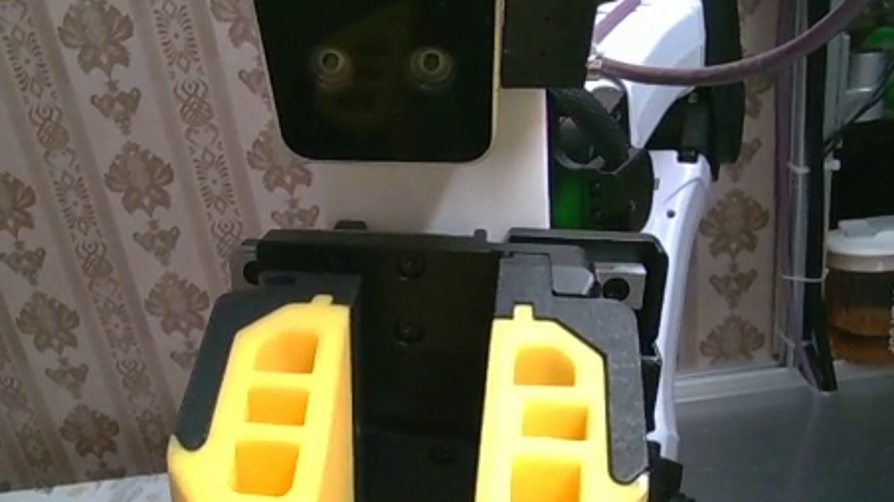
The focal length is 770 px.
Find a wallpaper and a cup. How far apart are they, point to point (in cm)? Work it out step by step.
Wallpaper: pixel (28, 155), depth ≈ 72.9 cm
Cup: pixel (877, 253), depth ≈ 71.3 cm
Difference in the image plane ≈ 80.4 cm
Depth difference = 72.9 - 71.3 = 1.6 cm
Straight-line distance = sqrt(difference in the image plane^2 + depth difference^2) = sqrt(80.4^2 + 1.6^2) = 80.4 cm
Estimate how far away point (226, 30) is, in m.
0.679
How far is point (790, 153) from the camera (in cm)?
69.9
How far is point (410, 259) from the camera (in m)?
0.158
